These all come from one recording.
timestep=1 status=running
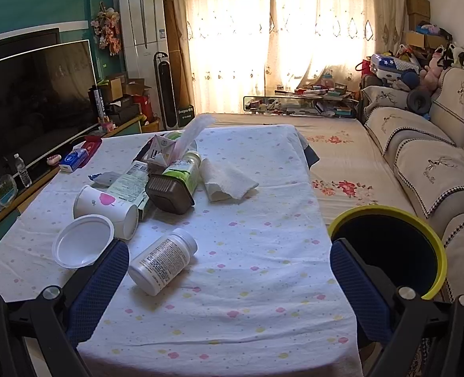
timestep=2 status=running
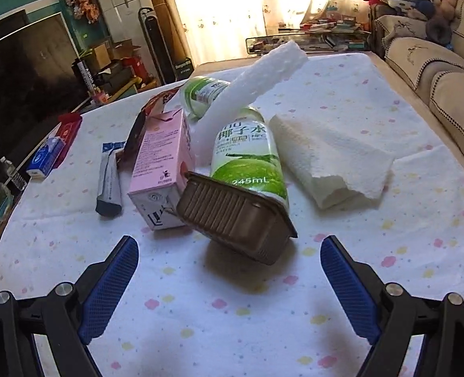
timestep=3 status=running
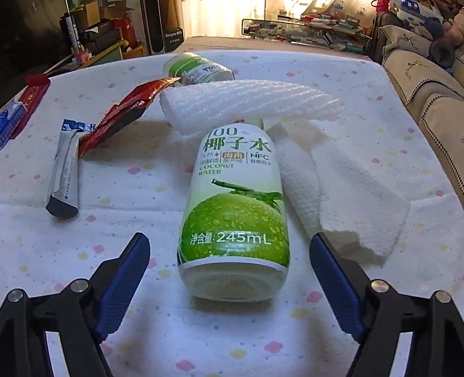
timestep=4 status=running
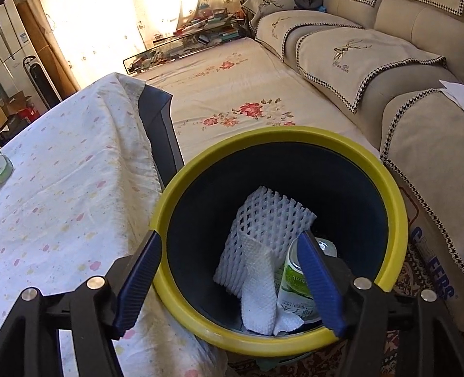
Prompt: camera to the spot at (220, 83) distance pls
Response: 148 centimeters.

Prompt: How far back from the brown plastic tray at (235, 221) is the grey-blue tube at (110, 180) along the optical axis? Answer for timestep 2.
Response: Just about 11 centimeters.

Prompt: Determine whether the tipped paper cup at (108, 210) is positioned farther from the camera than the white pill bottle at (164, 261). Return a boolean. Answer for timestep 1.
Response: True

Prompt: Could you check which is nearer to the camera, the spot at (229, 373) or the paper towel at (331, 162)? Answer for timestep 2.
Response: That would be the spot at (229, 373).

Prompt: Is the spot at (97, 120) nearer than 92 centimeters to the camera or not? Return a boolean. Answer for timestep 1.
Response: False

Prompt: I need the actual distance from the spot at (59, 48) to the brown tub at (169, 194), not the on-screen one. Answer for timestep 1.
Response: Estimated: 205 centimeters.

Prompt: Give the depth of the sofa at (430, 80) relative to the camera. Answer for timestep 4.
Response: Around 61 centimeters.

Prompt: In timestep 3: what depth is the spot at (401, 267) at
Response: 14 centimeters.

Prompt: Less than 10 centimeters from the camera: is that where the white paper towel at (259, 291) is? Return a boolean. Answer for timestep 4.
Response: False

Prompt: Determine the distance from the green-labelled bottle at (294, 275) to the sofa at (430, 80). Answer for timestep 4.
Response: Somewhere around 90 centimeters.

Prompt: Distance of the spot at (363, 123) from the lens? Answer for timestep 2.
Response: Close to 25 centimeters.

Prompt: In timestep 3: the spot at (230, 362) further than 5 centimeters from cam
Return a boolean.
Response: True

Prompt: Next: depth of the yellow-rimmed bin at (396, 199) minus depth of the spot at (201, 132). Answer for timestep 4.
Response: Something like -98 centimeters.

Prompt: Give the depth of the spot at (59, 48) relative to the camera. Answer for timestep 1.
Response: 139 centimeters.

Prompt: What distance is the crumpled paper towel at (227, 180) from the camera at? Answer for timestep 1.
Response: I'd estimate 42 centimeters.

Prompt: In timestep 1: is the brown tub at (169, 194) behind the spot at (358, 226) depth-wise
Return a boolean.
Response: False

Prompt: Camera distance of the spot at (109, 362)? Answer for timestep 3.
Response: About 10 centimeters from the camera.

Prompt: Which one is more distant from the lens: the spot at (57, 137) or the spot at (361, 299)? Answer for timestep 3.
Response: Farther: the spot at (57, 137)

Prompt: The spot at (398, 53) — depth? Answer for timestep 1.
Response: About 195 centimeters from the camera.

